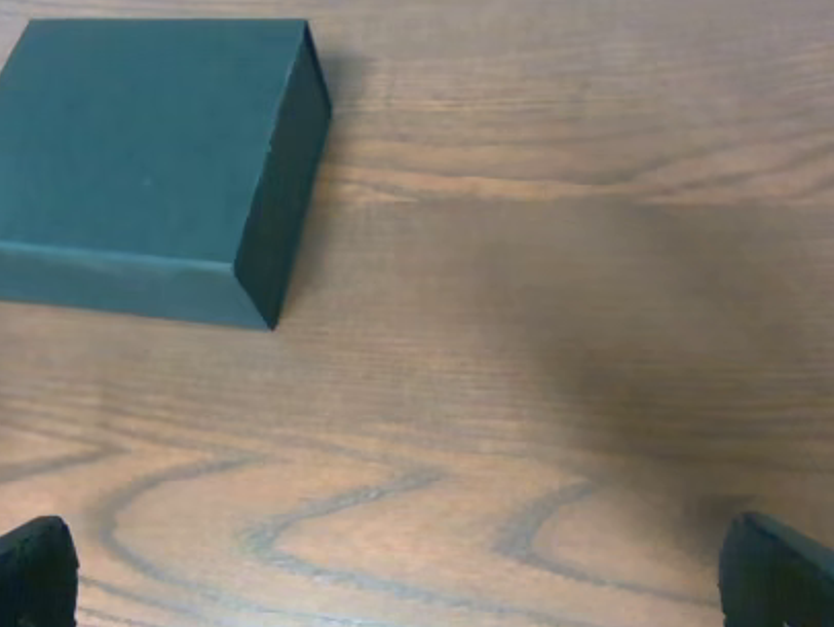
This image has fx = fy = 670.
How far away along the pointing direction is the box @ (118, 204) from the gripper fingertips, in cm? 29.2 centimetres.
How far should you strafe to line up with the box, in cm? Left 15.3 centimetres.
